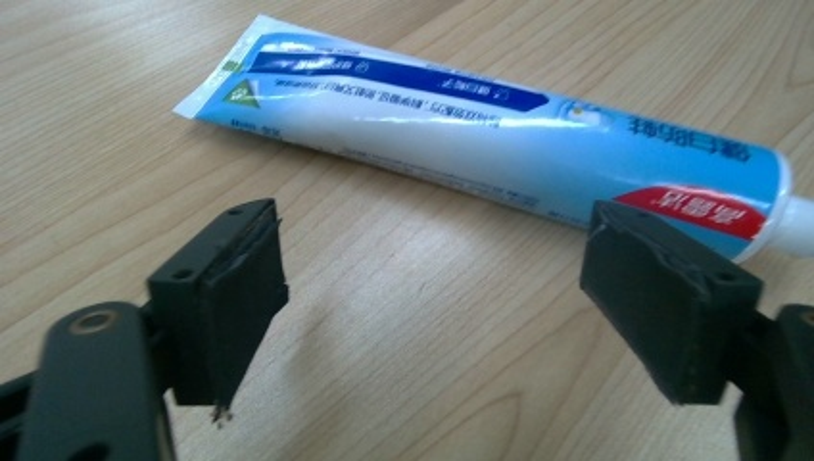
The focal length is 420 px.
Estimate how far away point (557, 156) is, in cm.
12.2
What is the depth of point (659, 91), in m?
0.175
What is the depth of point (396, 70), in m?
0.139
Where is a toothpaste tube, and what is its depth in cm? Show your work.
Location: (530, 148)
Endpoints: (489, 198), (518, 87)
Size in the image = √((518 − 489)² + (198 − 87)²) = 115 px
Real size ≈ 3.6 cm
Depth = focal length × real size / size in the image = 420 × 3.6 / 115 = 13.1 cm
